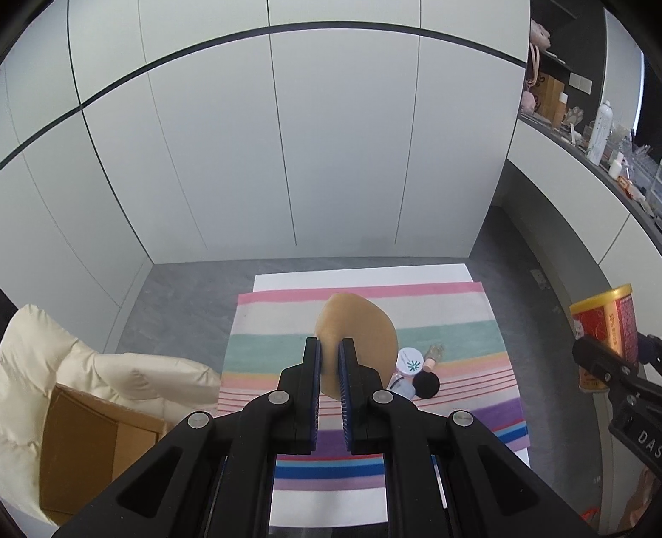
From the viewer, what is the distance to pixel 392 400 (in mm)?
73

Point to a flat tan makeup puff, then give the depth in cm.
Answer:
[360, 332], 14.8 cm

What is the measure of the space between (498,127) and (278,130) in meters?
0.843

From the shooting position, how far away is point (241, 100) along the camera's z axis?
72.4 cm

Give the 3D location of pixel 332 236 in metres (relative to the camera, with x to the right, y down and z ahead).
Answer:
(0.005, -0.148, 1.202)

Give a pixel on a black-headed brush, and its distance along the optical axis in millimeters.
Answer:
(428,383), 426 millimeters

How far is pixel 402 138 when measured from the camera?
2.768 ft

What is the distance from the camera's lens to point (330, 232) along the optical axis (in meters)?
1.183

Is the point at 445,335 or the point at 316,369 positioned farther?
the point at 445,335

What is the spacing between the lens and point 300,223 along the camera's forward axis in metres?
1.142

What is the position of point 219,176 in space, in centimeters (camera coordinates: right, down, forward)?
(-45.3, -38.0, 95.0)

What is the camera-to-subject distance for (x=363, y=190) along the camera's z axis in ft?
3.335

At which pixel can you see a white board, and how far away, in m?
(360, 277), 0.614 m

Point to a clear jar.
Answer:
[402,386]

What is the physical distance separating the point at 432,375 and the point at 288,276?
392mm

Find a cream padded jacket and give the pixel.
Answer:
(72, 368)

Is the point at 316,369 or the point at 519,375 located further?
the point at 519,375

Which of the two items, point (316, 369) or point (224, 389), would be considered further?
point (224, 389)

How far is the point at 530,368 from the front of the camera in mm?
839

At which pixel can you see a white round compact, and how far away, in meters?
(411, 361), 0.453 meters

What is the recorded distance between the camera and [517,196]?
4.789 feet

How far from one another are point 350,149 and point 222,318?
0.876 metres

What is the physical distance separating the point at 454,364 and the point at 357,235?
2.701ft
